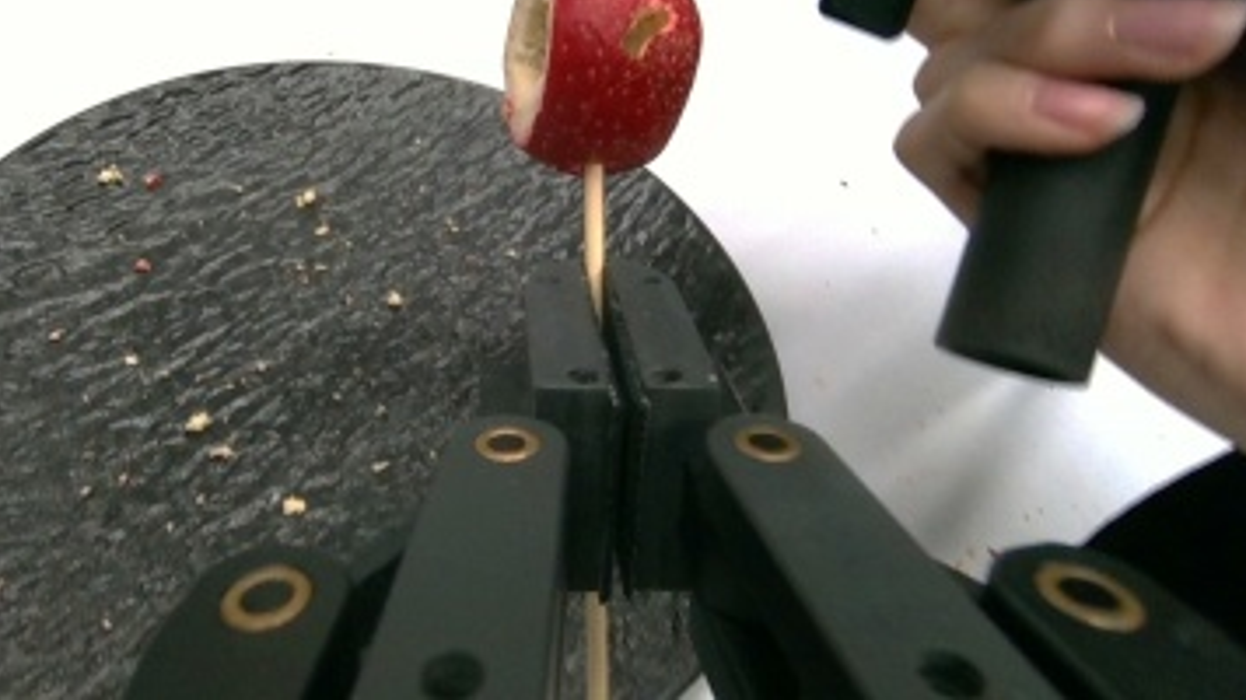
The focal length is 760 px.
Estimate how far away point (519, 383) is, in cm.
8.8
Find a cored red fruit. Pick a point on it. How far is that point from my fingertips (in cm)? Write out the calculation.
Where the fingertips would meet: at (579, 330), depth ≈ 11.4 cm
Cored red fruit: at (603, 22), depth ≈ 9.0 cm
Forward = object depth − fingertip depth = 9.0 − 11.4 = -2.4 cm
Right of the fingertips ≈ 0.1 cm
Down from the fingertips ≈ -3.8 cm
Distance = √(forward² + right² + down²) = √((-2.4)² + 0.1² + (-3.8)²) = 4.5 cm
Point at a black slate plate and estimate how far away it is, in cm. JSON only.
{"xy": [43, 509], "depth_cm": 14.4}
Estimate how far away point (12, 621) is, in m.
0.127
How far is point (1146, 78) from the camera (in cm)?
13.7
